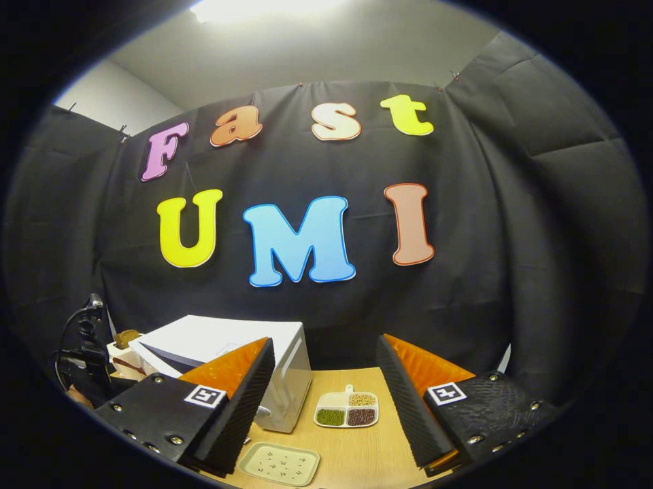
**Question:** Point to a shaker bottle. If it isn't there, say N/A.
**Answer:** N/A

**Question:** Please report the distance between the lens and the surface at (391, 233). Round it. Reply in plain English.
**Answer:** The surface at (391, 233) sits about 68 centimeters away.

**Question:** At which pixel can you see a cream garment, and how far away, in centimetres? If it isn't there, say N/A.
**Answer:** N/A

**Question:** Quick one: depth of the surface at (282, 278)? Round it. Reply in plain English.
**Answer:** Around 68 centimeters.

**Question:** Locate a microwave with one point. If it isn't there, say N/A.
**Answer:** (235, 339)

